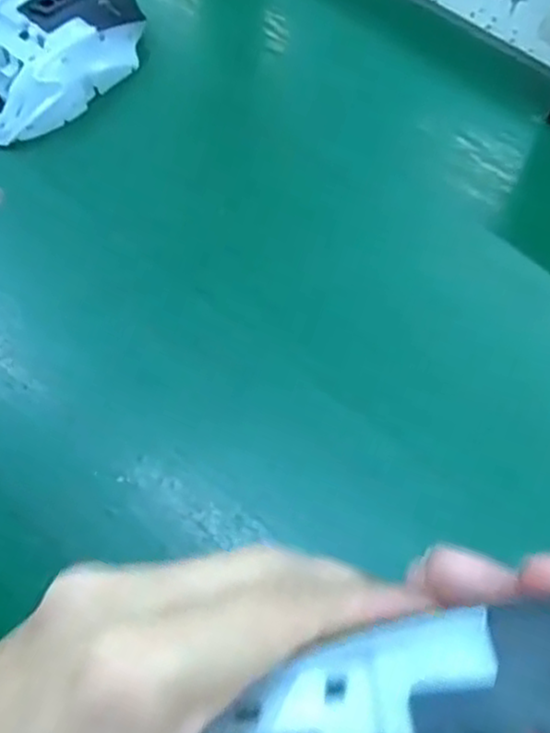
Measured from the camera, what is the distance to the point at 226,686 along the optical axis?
146 millimetres

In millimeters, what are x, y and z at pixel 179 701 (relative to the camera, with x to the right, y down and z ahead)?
(-19, 66, 142)

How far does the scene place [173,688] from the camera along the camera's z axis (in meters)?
0.14

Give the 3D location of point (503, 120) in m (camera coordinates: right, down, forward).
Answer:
(0.123, -0.133, 0.408)

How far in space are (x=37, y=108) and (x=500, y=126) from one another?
9.76 inches

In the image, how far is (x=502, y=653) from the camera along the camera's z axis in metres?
0.15

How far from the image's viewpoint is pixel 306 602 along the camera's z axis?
16.1 cm

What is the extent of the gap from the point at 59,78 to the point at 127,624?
0.32m

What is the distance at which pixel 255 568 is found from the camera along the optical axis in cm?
16.9

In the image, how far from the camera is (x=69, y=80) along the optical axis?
1.264ft

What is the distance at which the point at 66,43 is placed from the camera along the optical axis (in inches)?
14.97

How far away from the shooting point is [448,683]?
14.5 centimetres

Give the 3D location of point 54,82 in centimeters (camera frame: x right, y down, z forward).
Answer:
(-11.5, -14.7, 38.0)

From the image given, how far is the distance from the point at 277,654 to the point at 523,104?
1.147 feet

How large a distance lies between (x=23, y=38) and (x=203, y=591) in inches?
13.05

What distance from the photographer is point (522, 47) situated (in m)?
0.41
